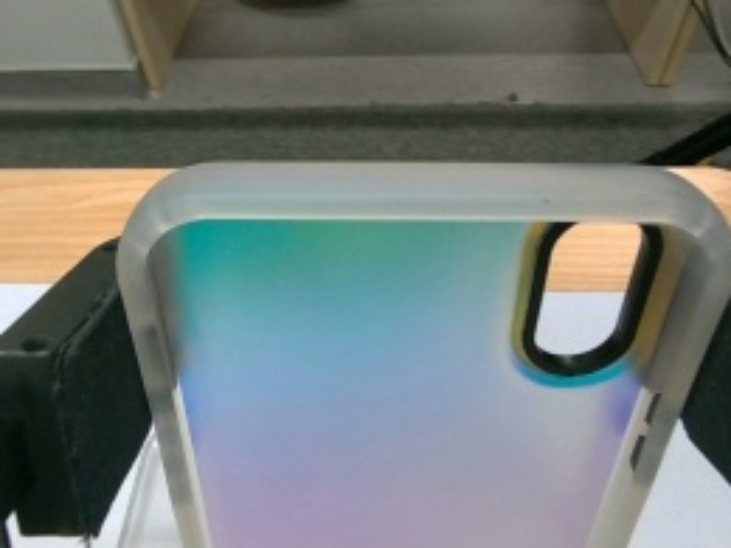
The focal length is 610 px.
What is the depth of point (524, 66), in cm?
148.0
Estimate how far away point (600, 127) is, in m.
1.32
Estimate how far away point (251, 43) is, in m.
1.60
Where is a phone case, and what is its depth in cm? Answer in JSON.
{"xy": [380, 434], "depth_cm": 8.1}
